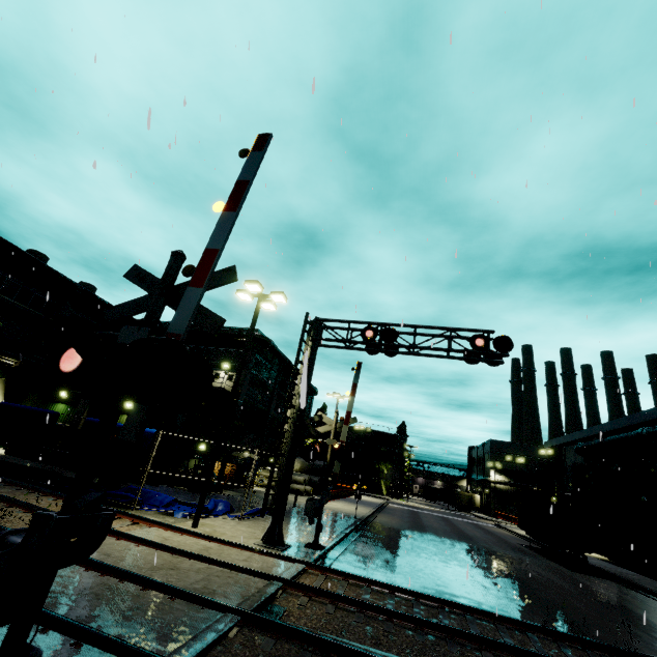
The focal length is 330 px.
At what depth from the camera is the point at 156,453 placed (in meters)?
22.6

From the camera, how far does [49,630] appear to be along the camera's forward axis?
4756mm

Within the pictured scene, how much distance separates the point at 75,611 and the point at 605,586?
24.3 m

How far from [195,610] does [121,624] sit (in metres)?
1.30

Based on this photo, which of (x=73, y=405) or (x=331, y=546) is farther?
(x=73, y=405)

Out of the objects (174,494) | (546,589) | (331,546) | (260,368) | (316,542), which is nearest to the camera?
(316,542)

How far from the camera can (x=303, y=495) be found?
3432 centimetres

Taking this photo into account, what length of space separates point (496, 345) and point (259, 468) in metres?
32.1

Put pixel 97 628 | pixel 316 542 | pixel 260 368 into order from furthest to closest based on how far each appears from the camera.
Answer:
pixel 260 368, pixel 316 542, pixel 97 628

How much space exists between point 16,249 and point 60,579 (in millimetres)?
31627

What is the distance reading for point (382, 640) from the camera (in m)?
6.83

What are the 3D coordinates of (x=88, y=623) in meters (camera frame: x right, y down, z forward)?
(-3.69, 4.54, 5.12)

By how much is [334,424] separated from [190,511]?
7320 mm

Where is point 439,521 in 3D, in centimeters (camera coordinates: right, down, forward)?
(1227, 2132, 3650)

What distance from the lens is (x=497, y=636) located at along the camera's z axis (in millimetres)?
8016

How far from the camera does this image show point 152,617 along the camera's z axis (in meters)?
5.64

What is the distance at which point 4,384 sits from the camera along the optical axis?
2738 centimetres

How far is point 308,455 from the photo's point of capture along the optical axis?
43.6 feet

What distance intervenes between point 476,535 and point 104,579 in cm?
3246

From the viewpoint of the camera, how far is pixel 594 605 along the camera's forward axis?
42.9ft

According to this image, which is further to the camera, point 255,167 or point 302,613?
point 302,613

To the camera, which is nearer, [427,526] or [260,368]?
[427,526]

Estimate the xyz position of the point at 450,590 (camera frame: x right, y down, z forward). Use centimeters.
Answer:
(422, 908, 1149)
